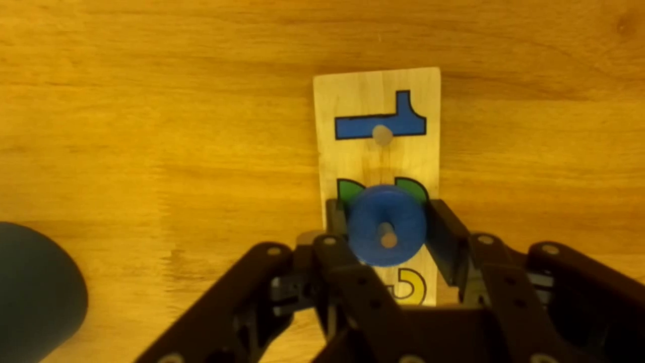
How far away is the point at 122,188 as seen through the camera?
0.183 meters

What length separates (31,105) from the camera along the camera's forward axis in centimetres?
17.2

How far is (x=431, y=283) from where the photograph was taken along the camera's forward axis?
0.184 m

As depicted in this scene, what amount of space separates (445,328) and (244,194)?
0.122 metres

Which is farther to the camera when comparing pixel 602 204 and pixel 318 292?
pixel 602 204

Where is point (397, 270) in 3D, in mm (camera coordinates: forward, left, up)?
(182, -36, -43)

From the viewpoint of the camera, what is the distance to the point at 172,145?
0.177 metres

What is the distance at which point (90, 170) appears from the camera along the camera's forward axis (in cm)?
18.1

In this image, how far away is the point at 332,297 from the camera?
10.0 cm

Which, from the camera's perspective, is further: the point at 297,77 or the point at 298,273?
the point at 297,77

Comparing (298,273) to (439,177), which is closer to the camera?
(298,273)

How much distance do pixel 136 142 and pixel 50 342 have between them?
108 mm

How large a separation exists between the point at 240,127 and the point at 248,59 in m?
0.031

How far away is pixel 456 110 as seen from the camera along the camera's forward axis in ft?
0.561

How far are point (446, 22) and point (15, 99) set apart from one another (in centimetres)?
19.9

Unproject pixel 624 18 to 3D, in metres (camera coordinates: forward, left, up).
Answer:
(0.159, -0.129, 0.071)

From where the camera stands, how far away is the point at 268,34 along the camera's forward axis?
0.163 metres

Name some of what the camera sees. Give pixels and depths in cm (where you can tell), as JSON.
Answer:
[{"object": "end peg", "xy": [382, 134], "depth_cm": 16.5}, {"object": "blue ring", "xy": [365, 244]}, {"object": "wooden stand", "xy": [330, 156], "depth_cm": 16.8}]
